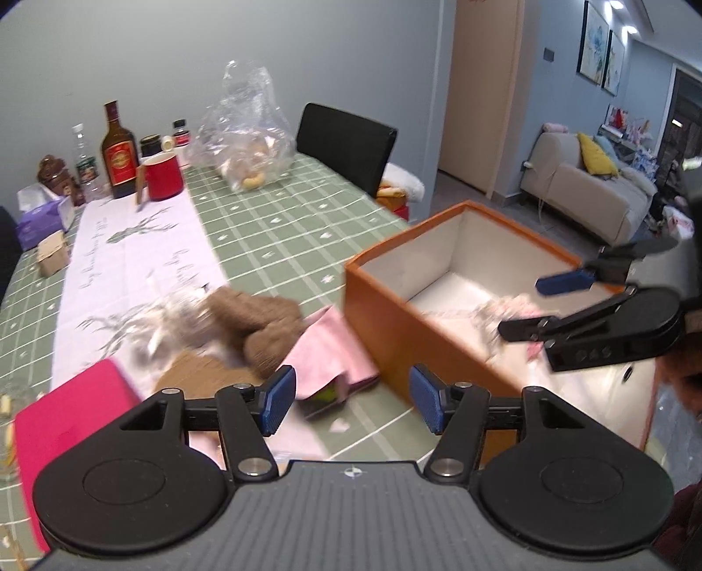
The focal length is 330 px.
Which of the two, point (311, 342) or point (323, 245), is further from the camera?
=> Seen from the camera, of point (311, 342) and point (323, 245) the further one is point (323, 245).
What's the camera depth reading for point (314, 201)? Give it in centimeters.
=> The camera sees point (314, 201) at a depth of 62.0 cm.
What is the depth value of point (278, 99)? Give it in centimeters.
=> The camera is separated from point (278, 99) by 92.5 cm.
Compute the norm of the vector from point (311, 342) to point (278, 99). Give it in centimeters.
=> Going straight from point (311, 342) to point (278, 99) covers 94.9 cm.
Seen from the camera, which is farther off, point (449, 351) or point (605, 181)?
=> Measured from the camera, the farther of point (449, 351) and point (605, 181) is point (605, 181).
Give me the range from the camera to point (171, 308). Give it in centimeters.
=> The range from the camera to point (171, 308) is 31.9 cm.
